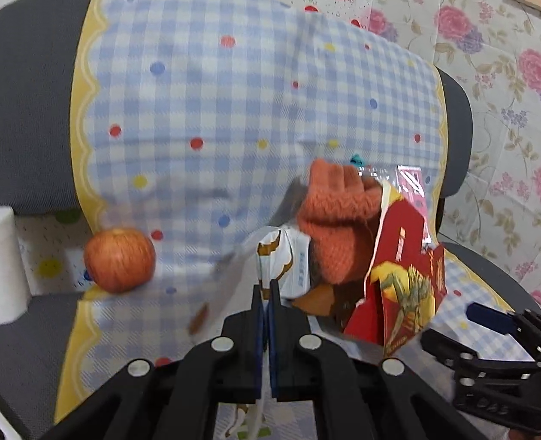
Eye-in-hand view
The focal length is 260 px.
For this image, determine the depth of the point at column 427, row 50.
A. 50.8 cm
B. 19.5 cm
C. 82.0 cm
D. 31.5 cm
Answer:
A
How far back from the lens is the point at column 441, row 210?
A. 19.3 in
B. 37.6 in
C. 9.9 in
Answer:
A
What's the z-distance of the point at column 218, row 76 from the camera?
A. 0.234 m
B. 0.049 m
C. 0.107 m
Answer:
A
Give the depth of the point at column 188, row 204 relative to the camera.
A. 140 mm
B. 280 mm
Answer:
B
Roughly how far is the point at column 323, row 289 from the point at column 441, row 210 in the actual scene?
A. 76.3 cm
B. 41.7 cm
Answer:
B
